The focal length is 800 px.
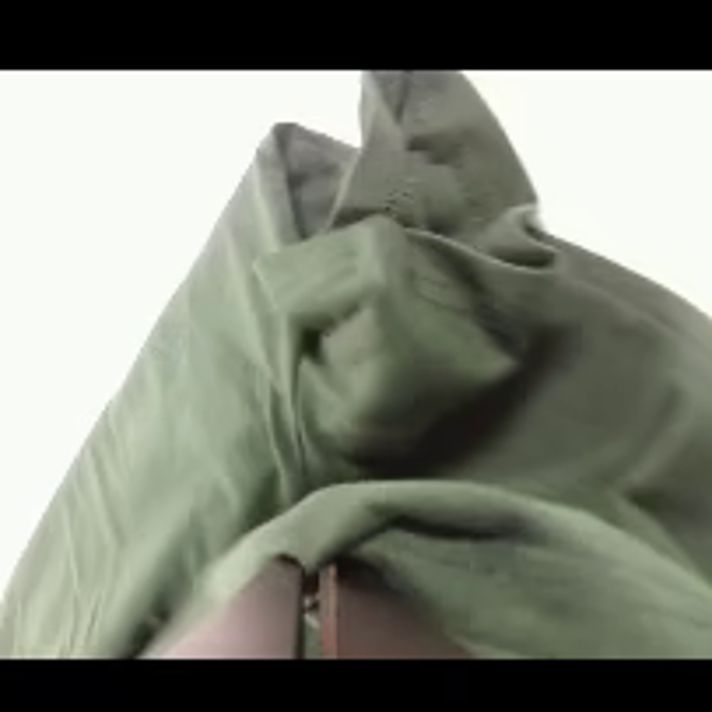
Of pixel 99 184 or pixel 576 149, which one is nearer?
pixel 576 149

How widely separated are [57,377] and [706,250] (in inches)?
12.59

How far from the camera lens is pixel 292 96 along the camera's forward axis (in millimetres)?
322

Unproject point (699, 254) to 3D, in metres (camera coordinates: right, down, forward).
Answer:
(0.098, -0.029, 0.239)

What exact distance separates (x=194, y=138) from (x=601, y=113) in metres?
0.178

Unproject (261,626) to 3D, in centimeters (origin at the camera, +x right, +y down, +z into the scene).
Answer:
(-1.7, 4.8, 13.8)

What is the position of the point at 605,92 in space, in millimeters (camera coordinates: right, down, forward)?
(74, -78, 252)

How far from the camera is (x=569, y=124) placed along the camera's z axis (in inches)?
10.17

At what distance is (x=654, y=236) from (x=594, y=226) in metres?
0.018

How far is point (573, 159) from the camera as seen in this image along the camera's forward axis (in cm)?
25.8

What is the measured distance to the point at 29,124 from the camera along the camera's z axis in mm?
421

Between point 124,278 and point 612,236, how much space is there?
0.763ft

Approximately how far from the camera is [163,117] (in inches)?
14.39

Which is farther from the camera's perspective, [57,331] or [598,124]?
[57,331]

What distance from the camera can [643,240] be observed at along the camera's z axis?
0.248m

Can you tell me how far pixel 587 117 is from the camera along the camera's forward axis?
0.838 feet

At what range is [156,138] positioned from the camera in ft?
1.211

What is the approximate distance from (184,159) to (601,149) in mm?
185

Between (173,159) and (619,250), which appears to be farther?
(173,159)

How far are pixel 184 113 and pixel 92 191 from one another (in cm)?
7.3

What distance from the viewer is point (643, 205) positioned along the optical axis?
247mm
